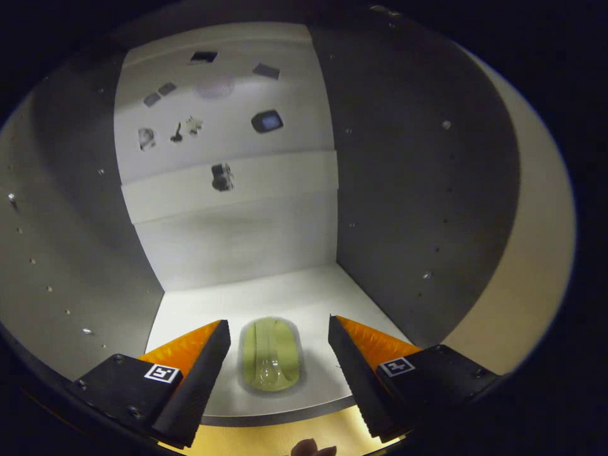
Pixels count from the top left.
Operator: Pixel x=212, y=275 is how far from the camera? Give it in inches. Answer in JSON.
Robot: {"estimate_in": 12.9}
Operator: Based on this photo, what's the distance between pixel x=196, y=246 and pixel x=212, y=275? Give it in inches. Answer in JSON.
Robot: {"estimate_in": 2.7}
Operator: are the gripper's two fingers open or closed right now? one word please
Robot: open
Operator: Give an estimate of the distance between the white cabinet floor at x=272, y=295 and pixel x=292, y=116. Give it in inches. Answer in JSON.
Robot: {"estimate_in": 12.8}
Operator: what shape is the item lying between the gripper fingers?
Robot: a rounded oblong
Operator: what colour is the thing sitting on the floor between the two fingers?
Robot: it's a yellowish green.
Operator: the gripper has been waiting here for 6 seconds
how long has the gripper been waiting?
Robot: 6 seconds
